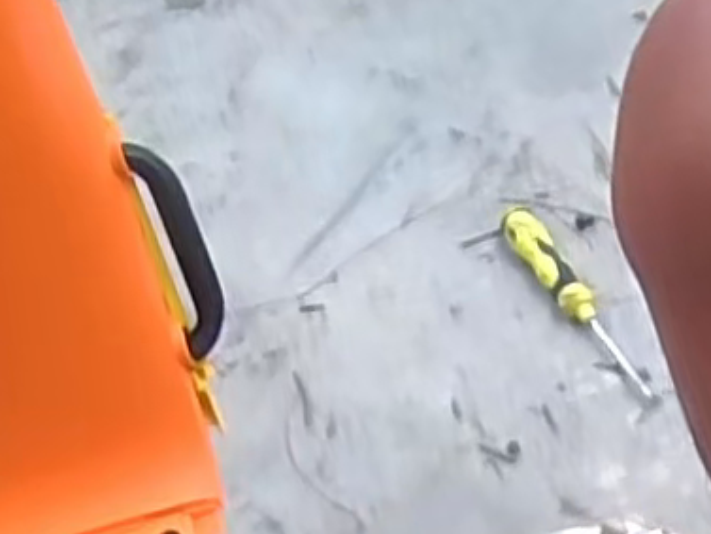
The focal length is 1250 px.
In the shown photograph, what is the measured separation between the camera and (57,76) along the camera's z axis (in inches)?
25.08

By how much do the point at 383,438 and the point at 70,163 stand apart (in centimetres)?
33.8

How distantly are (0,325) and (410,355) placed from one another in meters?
0.35

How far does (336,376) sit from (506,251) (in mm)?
171

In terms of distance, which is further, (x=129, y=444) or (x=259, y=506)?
(x=259, y=506)

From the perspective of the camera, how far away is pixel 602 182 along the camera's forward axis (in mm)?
1044

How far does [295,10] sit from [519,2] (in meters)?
0.23

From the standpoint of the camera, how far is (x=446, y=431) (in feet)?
2.91

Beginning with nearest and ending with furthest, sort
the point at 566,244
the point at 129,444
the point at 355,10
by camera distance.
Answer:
1. the point at 129,444
2. the point at 566,244
3. the point at 355,10

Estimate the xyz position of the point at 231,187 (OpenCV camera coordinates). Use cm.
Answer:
(-10.6, -6.8, 106.6)

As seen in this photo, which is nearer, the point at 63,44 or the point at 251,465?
the point at 63,44

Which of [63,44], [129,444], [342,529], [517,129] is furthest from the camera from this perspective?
[517,129]

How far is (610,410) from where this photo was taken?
34.12 inches

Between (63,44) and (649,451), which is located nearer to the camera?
(63,44)

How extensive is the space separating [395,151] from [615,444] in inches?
13.90

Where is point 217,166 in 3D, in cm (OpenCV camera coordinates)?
(-11.9, -8.7, 107.8)

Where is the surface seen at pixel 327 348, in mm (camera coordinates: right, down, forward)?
(-21, 61, 941)

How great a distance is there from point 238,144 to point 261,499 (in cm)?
36.8

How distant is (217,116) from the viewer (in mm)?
1137

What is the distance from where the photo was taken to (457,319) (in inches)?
37.80

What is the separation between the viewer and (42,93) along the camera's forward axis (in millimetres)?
640

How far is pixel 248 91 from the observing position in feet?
3.82

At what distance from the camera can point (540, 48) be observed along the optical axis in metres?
1.20
